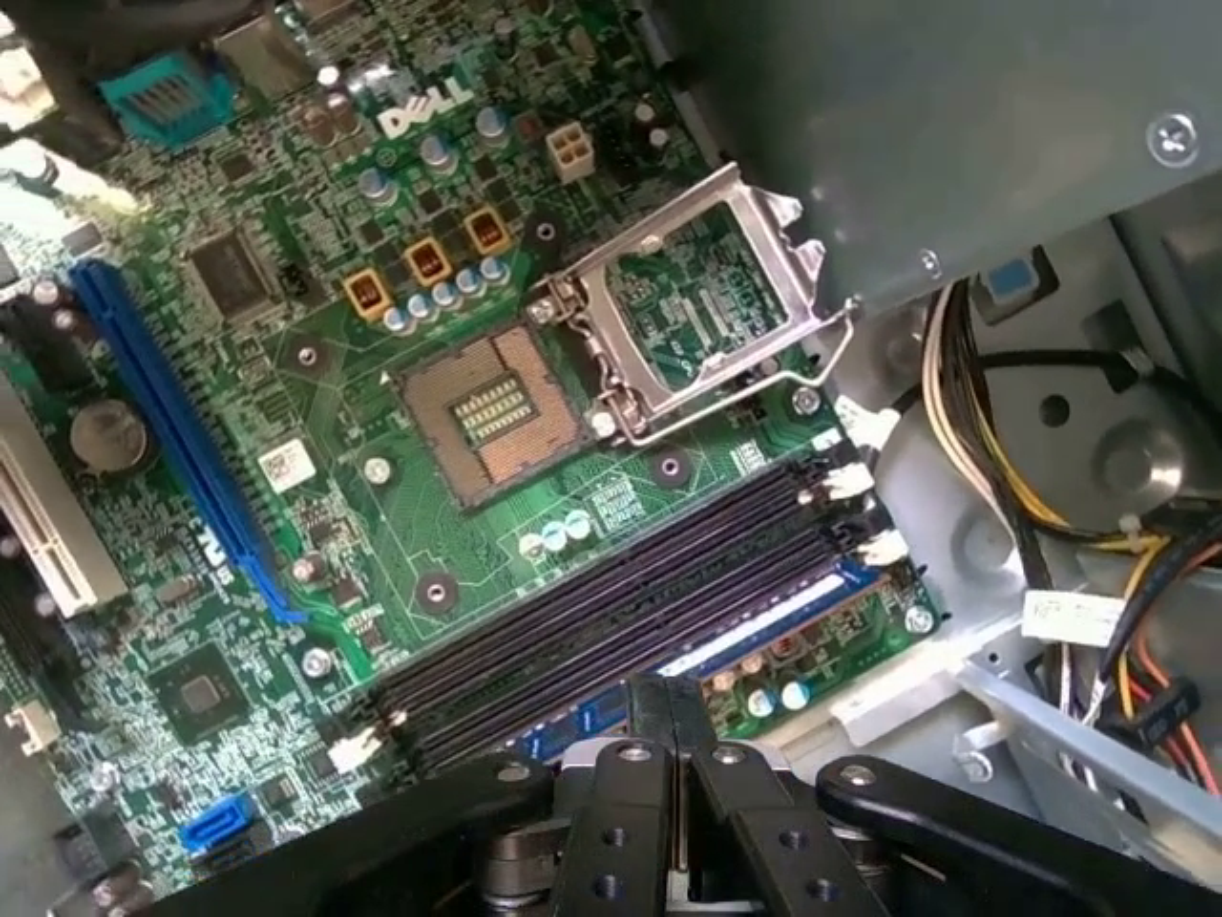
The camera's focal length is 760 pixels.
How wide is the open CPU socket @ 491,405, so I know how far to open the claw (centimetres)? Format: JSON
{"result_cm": 3.9}
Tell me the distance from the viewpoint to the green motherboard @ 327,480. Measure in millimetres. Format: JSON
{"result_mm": 212}
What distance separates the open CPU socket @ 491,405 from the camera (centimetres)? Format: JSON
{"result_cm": 21.3}
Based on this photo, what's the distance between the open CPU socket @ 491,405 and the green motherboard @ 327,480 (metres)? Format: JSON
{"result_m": 0.051}
